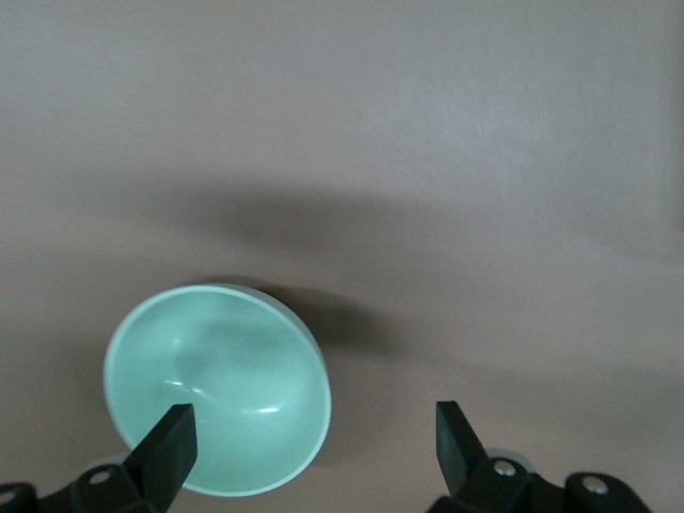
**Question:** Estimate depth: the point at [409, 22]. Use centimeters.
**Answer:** 23.2 cm

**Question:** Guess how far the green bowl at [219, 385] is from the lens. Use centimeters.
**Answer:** 28.8 cm

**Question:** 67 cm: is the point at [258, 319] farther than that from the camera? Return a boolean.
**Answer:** false

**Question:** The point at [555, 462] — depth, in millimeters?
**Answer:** 284 mm

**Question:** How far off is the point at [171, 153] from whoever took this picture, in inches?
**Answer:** 10.3 in

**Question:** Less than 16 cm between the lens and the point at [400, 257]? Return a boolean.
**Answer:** false

